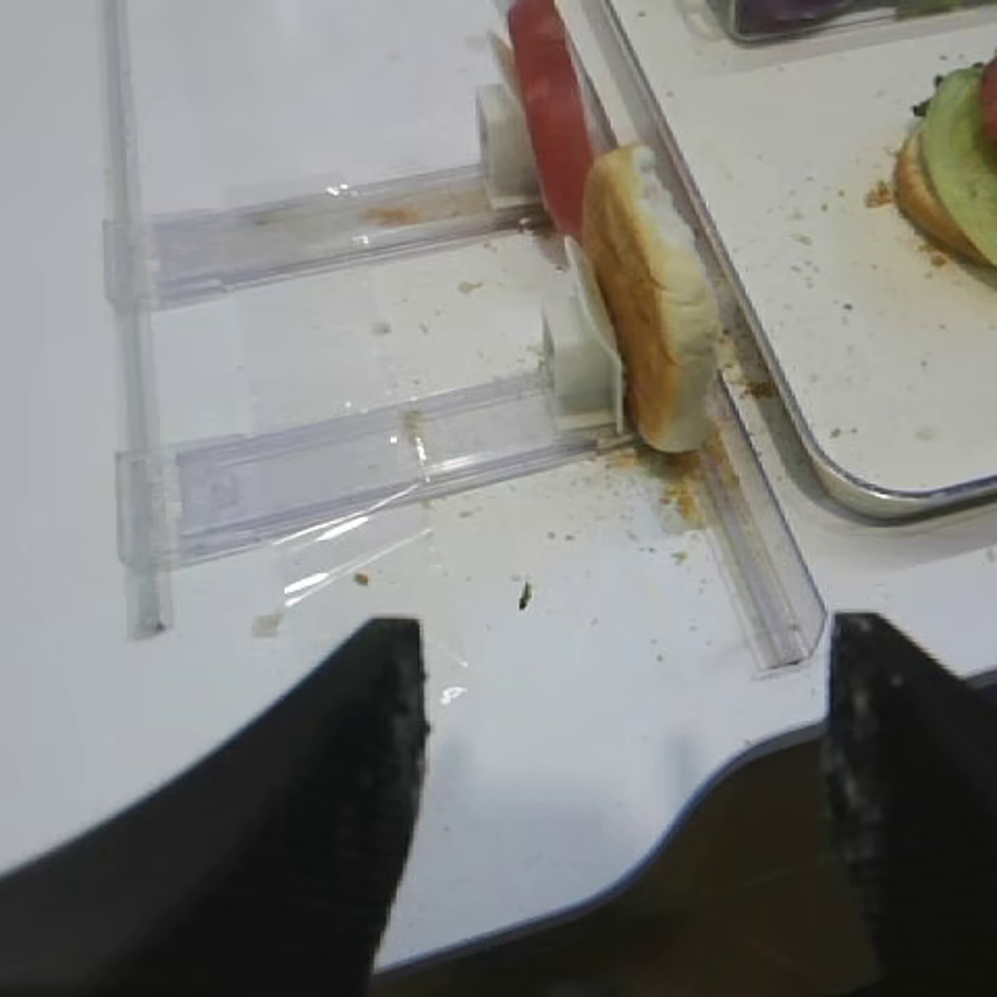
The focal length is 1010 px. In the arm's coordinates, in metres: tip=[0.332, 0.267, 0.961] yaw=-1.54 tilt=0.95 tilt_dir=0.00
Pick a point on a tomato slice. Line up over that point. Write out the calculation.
Tomato slice: pixel (547, 115)
Going straight down, the gripper lands at: (598, 905)
Gap right in the image ≈ -0.017 m
Gap up in the image ≈ 0.216 m
Image right, in the arm's axes = (cos(yaw), sin(yaw)) = (cos(-1.54), sin(-1.54)) = (0.031, -1.000)
Image up, in the arm's axes = (-sin(yaw), cos(yaw)) = (1.000, 0.031)
Move = gap right · image right + gap up · image up = -0.017 · (0.031, -1.000) + 0.216 · (1.000, 0.031) = (0.215, 0.024) m
New position = tip + move = (0.332, 0.267) + (0.215, 0.024) = (0.547, 0.291) m
Length of the move = √(0.215² + 0.024²) = 0.216 m
Lined up to begin with (within 0.02 m)? 0.216 ≥ 0.02, so no
